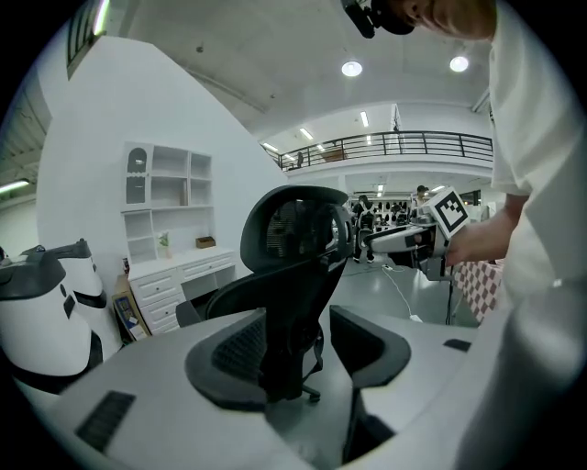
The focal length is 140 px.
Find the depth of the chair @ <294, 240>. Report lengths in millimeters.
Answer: 284 mm
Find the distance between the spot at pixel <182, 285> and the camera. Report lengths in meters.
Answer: 0.98 m
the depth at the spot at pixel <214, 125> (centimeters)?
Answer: 148 cm
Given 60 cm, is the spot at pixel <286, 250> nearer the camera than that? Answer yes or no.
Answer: yes
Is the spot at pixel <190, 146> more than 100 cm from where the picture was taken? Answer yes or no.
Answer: yes
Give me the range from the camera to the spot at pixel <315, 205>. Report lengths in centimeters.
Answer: 29 cm
